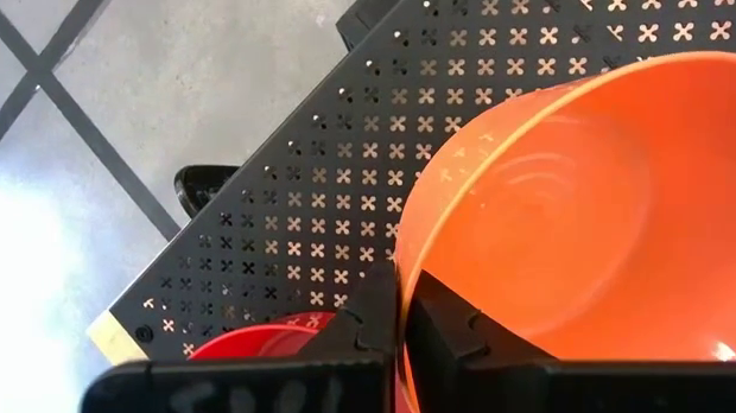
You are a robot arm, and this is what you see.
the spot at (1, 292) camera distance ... 153.1 centimeters
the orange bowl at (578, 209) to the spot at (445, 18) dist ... 9.0 centimeters
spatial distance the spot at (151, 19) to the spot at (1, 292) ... 126.2 centimeters
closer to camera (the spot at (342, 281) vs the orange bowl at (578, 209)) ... the orange bowl at (578, 209)
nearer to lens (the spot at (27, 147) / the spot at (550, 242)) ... the spot at (550, 242)
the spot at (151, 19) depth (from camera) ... 125.0 centimeters
